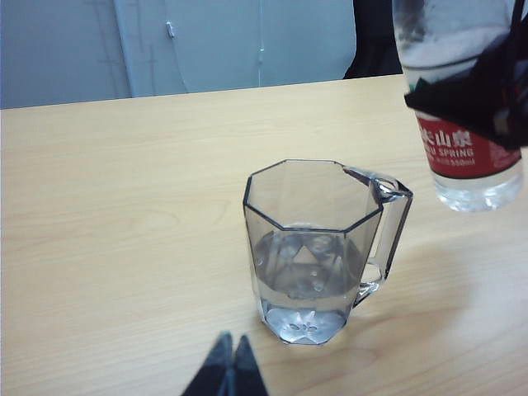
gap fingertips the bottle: 22.6 centimetres.
